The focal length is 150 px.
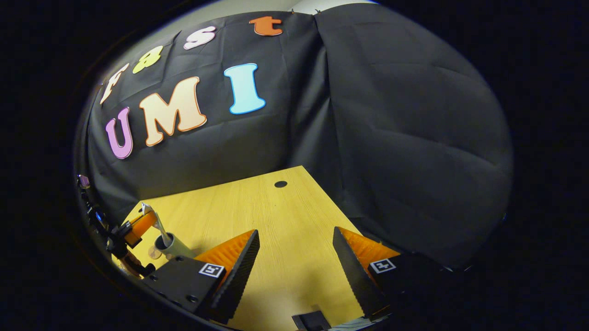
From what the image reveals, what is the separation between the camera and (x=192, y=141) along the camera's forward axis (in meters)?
0.58

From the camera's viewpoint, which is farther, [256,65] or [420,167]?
[256,65]

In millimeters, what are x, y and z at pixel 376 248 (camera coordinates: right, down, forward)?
(67, 73, 90)

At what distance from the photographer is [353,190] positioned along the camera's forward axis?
781 mm

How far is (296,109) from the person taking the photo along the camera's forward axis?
26.73 inches

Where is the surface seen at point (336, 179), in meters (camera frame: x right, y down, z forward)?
(0.248, 0.067, 0.841)

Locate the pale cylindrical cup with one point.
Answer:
(171, 246)

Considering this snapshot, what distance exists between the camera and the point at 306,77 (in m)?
0.61

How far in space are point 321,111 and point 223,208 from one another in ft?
2.24

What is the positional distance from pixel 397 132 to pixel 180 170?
1013mm

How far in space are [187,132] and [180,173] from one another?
0.25 meters

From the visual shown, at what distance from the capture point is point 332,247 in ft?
0.93

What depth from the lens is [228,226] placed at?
0.39m

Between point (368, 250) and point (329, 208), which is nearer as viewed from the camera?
point (368, 250)

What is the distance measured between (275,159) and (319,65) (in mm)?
628

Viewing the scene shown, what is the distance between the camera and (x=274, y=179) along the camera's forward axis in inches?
25.62

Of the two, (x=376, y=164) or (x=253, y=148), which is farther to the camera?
(x=253, y=148)

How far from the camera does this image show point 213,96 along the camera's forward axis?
1.797 feet
